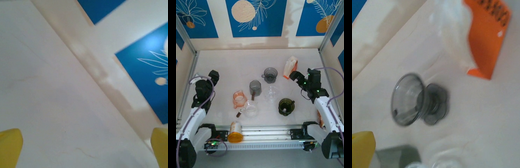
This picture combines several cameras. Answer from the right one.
- the orange filter packet at (487,36) horizontal side vs hand: right
- Wrist camera up/down from the tool axis toward the orange filter packet at (487,36): up
